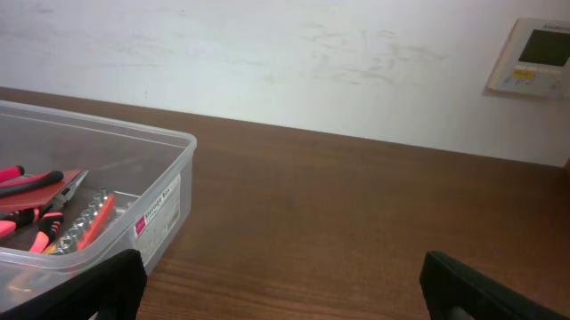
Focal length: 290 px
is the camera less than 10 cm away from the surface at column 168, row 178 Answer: no
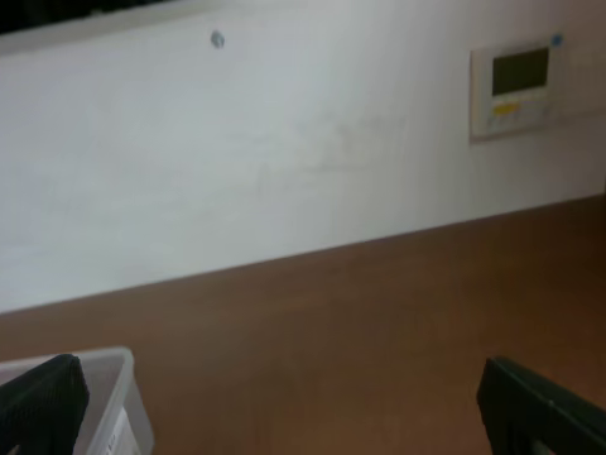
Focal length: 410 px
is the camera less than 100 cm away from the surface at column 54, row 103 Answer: yes
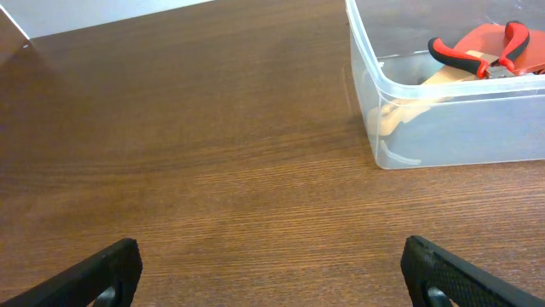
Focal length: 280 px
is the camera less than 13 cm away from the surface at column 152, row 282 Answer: no
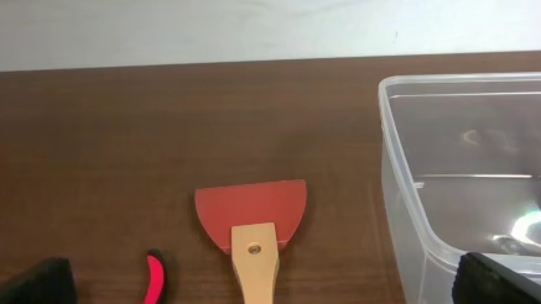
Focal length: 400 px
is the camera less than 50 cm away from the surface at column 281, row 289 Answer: yes
